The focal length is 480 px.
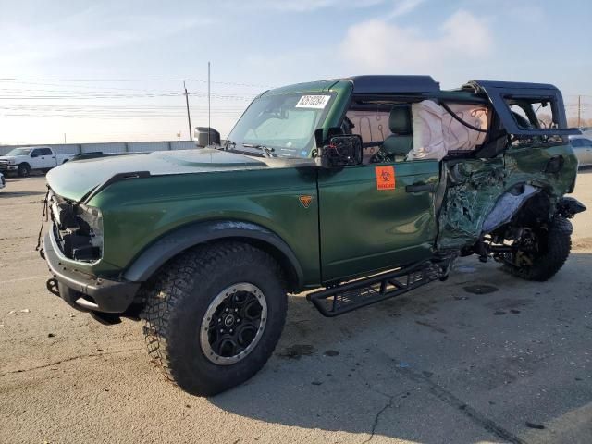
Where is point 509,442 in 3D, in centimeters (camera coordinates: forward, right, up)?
(267, 119, -124)

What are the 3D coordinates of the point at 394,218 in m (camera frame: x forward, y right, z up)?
(4.01, 0.83, 0.03)

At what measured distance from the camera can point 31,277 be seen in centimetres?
587

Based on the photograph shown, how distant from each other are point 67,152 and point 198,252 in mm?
36041

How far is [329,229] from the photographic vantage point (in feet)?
11.8

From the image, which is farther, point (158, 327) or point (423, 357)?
point (423, 357)

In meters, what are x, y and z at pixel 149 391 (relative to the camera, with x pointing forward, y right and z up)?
(3.25, -1.00, -1.15)

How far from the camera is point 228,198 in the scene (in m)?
3.10

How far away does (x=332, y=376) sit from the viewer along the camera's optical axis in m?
3.47

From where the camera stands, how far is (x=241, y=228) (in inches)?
122

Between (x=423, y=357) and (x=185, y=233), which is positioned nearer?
(x=185, y=233)

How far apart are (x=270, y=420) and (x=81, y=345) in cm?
190

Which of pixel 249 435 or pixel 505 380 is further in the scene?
pixel 505 380

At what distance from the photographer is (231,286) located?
10.2 ft

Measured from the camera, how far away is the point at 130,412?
300 centimetres

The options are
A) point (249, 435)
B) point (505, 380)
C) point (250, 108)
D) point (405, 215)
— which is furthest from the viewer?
point (250, 108)

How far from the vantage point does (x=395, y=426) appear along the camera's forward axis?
2852 millimetres

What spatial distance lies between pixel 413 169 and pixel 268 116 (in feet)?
4.77

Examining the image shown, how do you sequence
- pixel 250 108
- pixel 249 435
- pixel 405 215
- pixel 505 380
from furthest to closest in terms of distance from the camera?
pixel 250 108 → pixel 405 215 → pixel 505 380 → pixel 249 435

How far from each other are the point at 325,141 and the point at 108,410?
7.61 ft

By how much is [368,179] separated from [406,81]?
45.1 inches

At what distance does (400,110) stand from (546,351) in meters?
2.37

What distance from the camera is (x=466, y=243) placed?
4.72 metres
